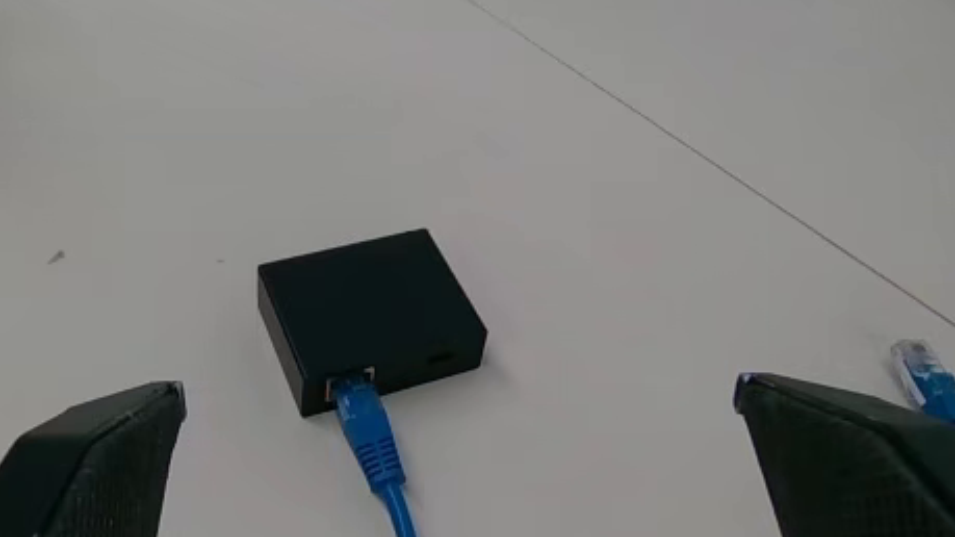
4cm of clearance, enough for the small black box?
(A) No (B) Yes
A
